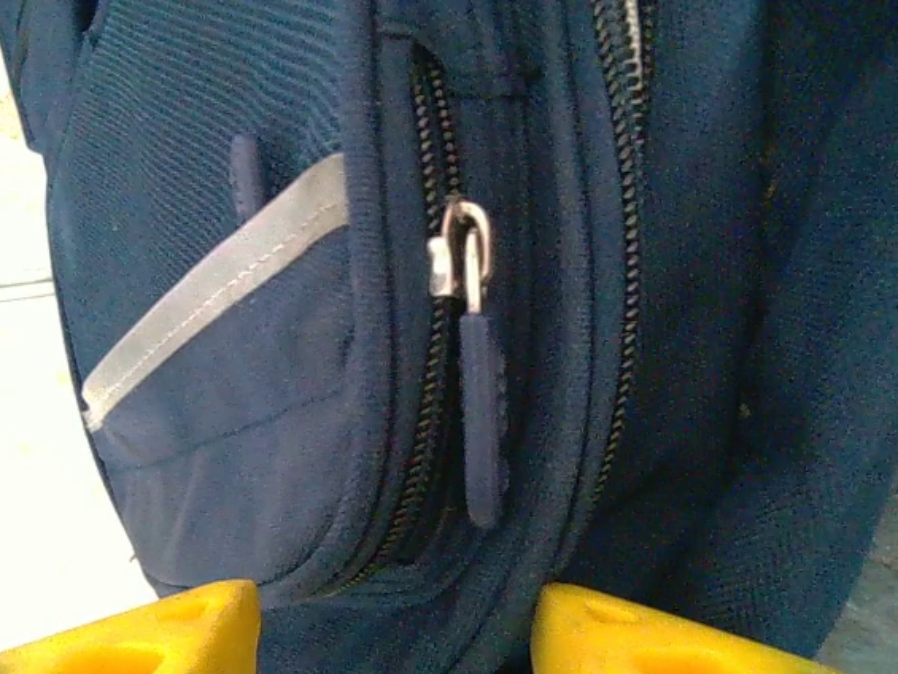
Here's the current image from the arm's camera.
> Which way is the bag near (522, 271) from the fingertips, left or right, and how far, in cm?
right: 1.6 cm
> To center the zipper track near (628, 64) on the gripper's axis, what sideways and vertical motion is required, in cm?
right: 2.7 cm and up: 7.4 cm
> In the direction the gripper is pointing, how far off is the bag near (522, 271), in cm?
1.1 cm
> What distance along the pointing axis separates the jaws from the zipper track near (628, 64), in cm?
1.4 cm
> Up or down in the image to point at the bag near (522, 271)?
up
